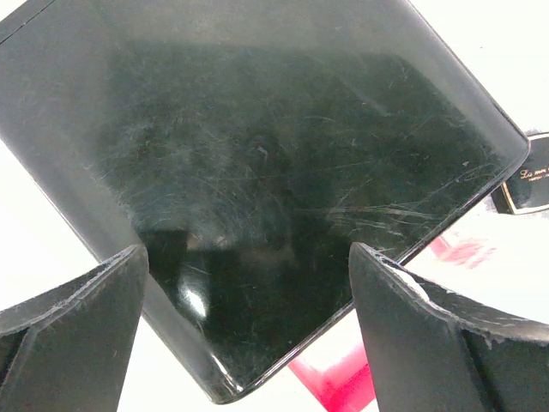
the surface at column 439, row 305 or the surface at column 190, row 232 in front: The surface at column 439, row 305
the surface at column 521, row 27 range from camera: 36 centimetres
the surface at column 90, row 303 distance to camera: 9 centimetres
